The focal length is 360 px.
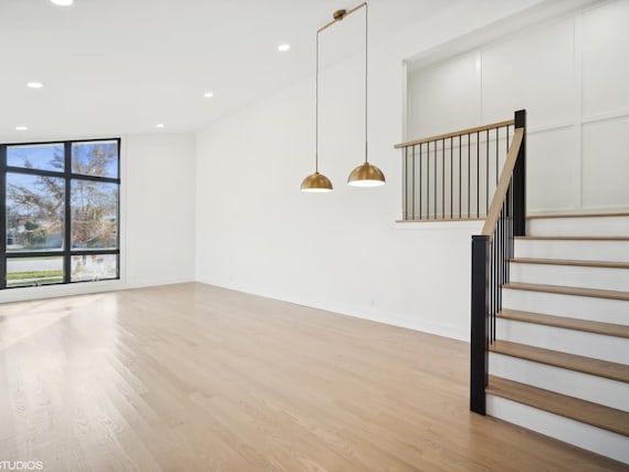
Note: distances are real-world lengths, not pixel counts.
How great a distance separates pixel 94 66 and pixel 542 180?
5753mm

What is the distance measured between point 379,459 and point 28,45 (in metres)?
4.97

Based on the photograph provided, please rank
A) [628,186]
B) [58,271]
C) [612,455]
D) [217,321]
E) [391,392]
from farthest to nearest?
[58,271] > [217,321] > [628,186] > [391,392] > [612,455]

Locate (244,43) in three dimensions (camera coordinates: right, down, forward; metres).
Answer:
(-0.88, -2.42, 4.55)

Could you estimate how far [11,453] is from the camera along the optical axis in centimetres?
201

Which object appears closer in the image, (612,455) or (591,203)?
(612,455)

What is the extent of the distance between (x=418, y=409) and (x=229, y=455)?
131 cm

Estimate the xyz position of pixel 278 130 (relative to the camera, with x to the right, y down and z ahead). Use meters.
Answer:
(-0.68, -1.94, 6.68)

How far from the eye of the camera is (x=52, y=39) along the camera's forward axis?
3.71 metres

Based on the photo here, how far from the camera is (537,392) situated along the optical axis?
233 cm

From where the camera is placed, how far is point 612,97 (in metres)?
4.07

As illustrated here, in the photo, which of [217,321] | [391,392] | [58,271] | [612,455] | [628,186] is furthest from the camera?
[58,271]

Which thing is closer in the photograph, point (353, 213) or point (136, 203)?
point (353, 213)

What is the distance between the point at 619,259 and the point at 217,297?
19.1 ft

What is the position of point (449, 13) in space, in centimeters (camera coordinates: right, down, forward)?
(161, -265, 436)

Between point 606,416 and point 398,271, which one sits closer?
point 606,416

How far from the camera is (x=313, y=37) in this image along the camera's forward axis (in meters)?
4.65

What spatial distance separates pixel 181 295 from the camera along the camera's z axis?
23.2ft

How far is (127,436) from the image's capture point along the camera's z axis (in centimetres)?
218

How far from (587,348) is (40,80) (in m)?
6.30

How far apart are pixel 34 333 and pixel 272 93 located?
5.19 metres

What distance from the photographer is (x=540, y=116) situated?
458 cm

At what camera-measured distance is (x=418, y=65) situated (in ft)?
17.2
